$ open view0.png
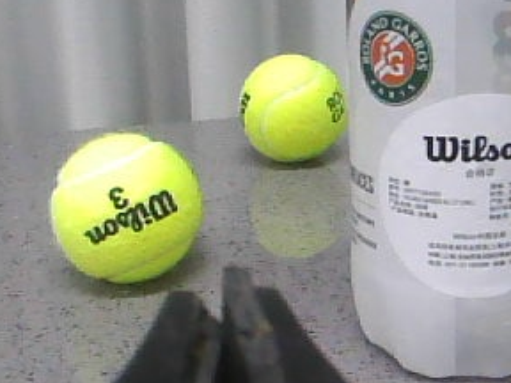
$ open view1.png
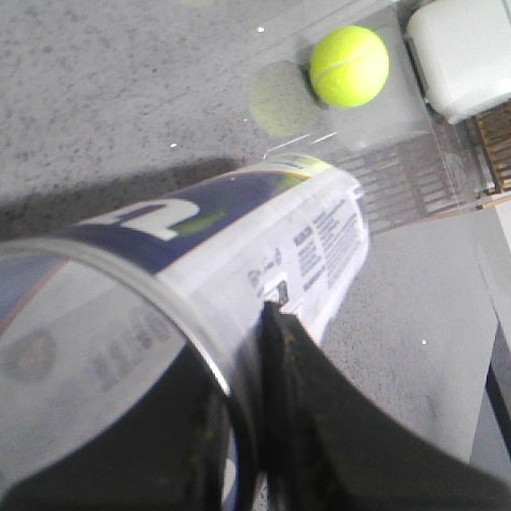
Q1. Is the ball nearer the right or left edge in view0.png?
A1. left

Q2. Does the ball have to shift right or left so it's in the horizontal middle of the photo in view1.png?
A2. left

